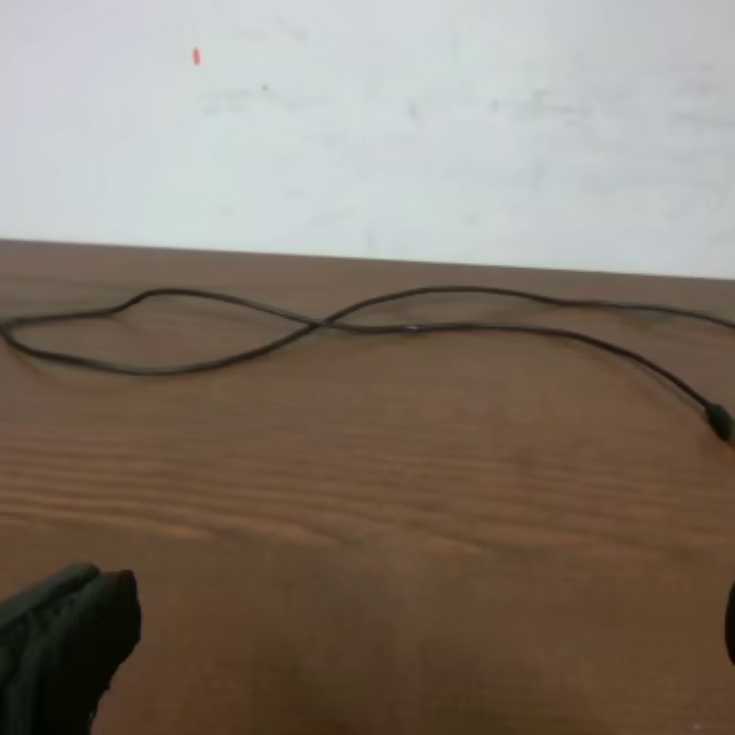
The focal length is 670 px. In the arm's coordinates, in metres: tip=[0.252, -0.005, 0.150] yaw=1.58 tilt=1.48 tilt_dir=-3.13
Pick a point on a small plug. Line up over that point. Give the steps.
Small plug: at (721, 419)
Spot straight below the gripper: below the image
Error right in the image ≈ 0.182 m
Error up in the image ≈ 0.267 m
Image right, in the arm's axes = (cos(yaw), sin(yaw)) = (cos(1.58), sin(1.58)) = (-0.009, 1.000)
Image up, in the arm's axes = (-sin(yaw), cos(yaw)) = (-1.000, -0.009)
Move = error right × image right + error up × image up = 0.182 × (-0.009, 1.000) + 0.267 × (-1.000, -0.009) = (-0.269, 0.180) m
Goal = tip + move = (0.252, -0.005) + (-0.269, 0.180) = (-0.017, 0.175) m
Distance to move = √((-0.269)² + 0.180²) = 0.324 m
Lined up to begin with (within 0.02 m)? 0.324 ≥ 0.02, so no
